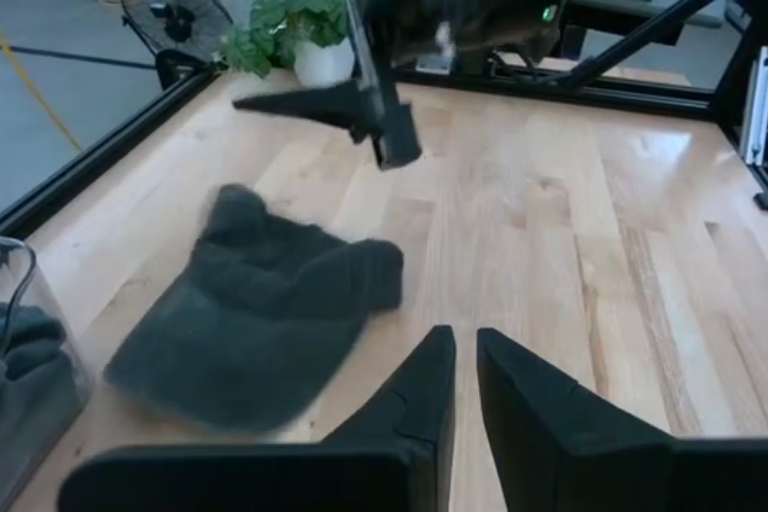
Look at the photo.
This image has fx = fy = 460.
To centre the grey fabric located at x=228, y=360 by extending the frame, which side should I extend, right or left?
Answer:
Left.
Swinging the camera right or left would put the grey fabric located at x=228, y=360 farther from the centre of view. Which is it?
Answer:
Right.
